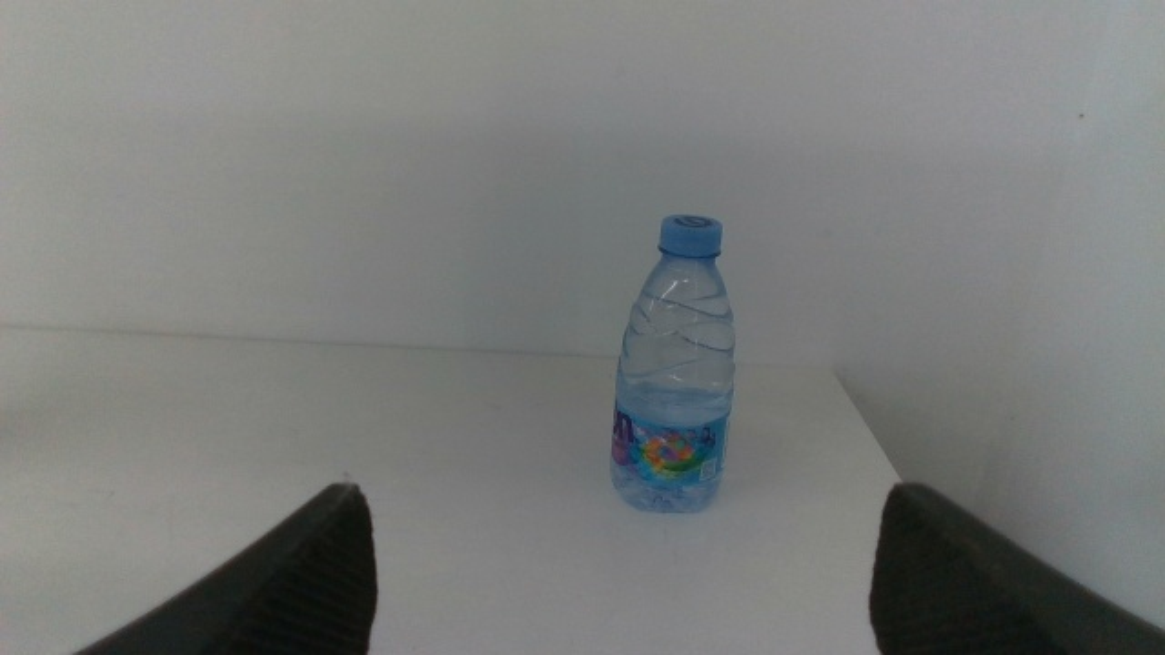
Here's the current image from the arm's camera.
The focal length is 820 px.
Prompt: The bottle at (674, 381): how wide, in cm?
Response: Just about 6.4 cm.

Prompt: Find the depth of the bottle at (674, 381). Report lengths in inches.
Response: 17.2 in or so.

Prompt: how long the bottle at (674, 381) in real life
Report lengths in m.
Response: Somewhere around 0.164 m.

